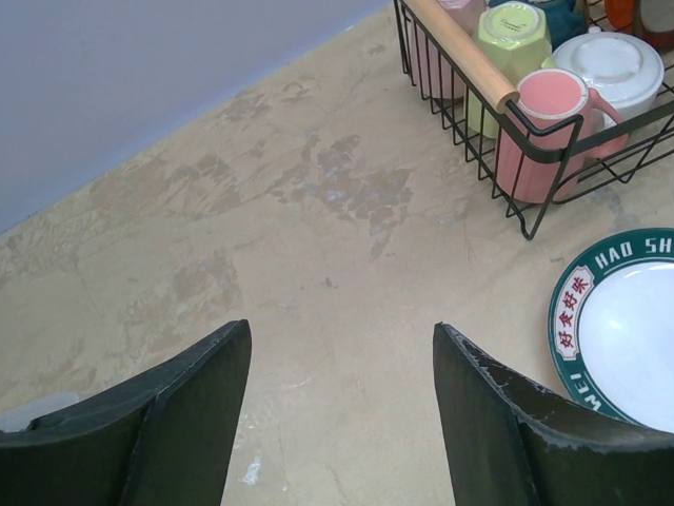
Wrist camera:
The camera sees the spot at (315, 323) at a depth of 465 millimetres.
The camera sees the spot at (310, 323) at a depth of 467 millimetres.
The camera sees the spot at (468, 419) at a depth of 95 millimetres.
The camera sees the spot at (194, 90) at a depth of 633 millimetres.
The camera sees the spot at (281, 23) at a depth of 619 millimetres.
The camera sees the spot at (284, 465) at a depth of 411 millimetres.
